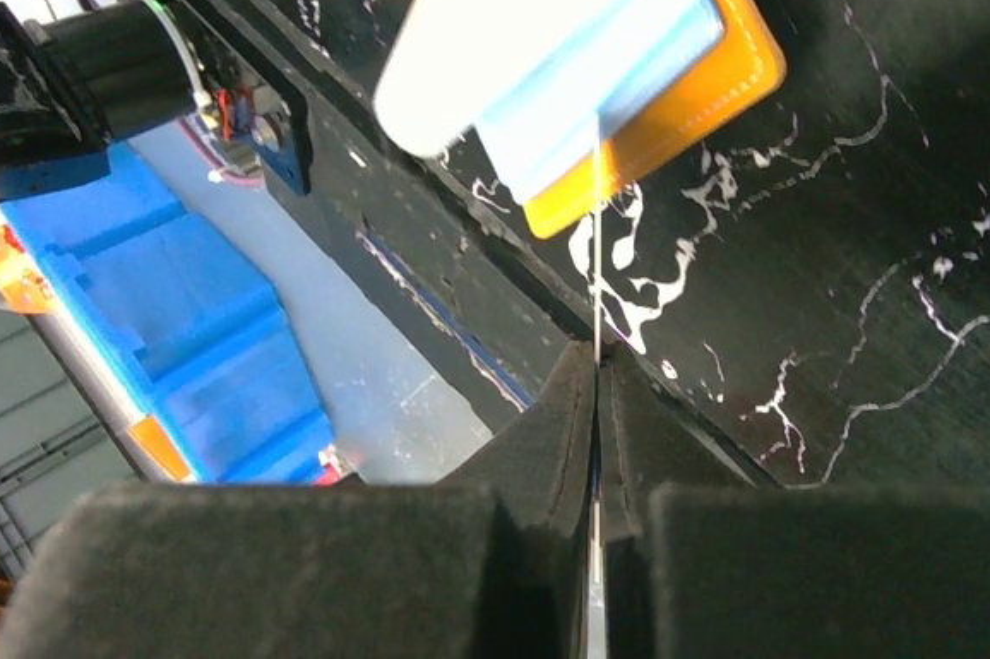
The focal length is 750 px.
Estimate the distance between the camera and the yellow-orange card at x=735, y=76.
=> about 14.3 centimeters
